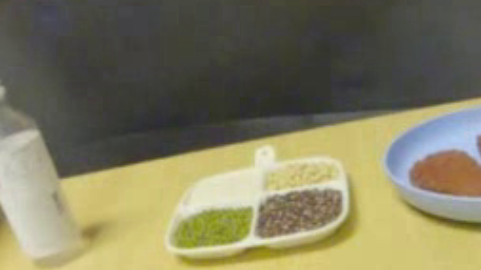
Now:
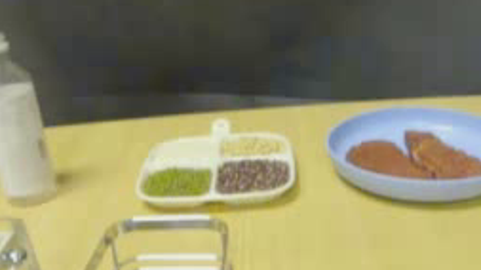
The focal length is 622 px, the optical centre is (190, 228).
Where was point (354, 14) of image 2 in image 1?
[403, 9]
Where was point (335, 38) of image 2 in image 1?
[387, 40]
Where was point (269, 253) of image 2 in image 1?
out of view
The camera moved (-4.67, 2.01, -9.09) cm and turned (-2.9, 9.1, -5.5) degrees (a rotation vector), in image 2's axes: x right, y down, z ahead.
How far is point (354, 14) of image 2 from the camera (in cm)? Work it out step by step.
Same point in image 1: (403, 9)
Lens distortion: too large to triangulate
Estimated depth ≈ 78.7 cm
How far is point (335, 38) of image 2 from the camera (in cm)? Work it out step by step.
Same point in image 1: (387, 40)
Lens distortion: too large to triangulate
Estimated depth ≈ 81.2 cm
